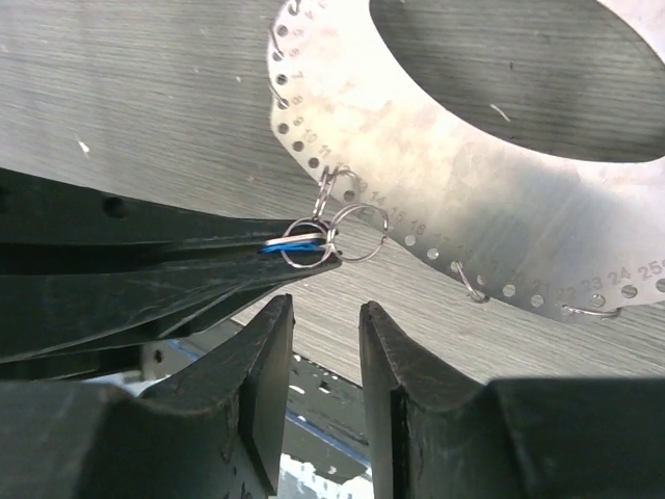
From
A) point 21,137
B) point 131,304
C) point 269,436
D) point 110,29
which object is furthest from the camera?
point 21,137

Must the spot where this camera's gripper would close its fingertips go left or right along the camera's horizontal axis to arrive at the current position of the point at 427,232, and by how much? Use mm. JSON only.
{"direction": "right", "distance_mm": 37}

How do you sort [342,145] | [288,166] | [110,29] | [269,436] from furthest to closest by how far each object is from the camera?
[110,29] → [288,166] → [342,145] → [269,436]

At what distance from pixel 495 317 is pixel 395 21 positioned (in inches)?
5.46

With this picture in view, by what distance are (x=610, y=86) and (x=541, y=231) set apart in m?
0.056

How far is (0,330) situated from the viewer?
11.3 centimetres

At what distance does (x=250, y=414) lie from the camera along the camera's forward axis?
0.072 m

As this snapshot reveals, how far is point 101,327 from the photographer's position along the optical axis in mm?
133

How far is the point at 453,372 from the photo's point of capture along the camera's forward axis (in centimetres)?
8.5

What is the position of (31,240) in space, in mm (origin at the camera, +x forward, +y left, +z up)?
(123, 83, 2)

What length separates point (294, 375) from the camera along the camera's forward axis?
317 mm

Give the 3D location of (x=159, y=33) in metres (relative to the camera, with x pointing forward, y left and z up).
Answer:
(0.271, 0.105, 0.130)

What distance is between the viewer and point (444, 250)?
161mm

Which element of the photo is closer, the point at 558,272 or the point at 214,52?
the point at 558,272

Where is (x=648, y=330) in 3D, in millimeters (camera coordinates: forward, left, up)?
(174, -124, -32)

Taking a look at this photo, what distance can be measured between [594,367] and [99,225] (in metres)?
0.201

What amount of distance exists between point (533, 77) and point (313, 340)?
0.197 meters

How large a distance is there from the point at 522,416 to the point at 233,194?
0.269m

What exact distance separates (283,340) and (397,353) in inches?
1.33

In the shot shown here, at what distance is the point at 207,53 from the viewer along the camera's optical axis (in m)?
0.254

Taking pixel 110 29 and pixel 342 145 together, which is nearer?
pixel 342 145

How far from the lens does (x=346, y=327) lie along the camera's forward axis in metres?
0.270

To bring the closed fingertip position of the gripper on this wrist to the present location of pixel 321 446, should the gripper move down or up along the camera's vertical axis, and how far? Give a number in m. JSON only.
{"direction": "down", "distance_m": 0.125}

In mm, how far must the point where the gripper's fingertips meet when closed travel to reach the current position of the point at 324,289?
120

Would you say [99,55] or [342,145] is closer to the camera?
[342,145]

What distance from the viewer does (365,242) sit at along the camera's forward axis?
23.9 cm

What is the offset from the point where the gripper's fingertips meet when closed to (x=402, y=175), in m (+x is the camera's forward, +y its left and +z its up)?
(0.014, -0.028, 0.047)
